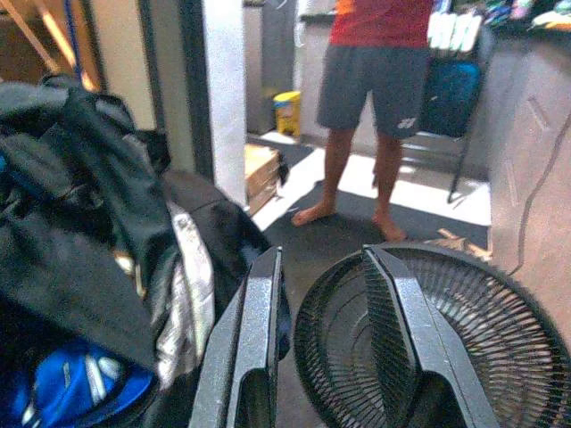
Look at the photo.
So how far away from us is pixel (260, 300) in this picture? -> 8.0 centimetres
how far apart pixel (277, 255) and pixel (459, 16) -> 182.6 centimetres
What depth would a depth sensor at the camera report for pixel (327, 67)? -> 125.3 centimetres
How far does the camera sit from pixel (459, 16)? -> 154.0 centimetres
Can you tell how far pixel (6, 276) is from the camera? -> 20.3 centimetres
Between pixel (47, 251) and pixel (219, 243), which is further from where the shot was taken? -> Pixel (219, 243)
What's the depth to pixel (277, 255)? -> 9.8 centimetres
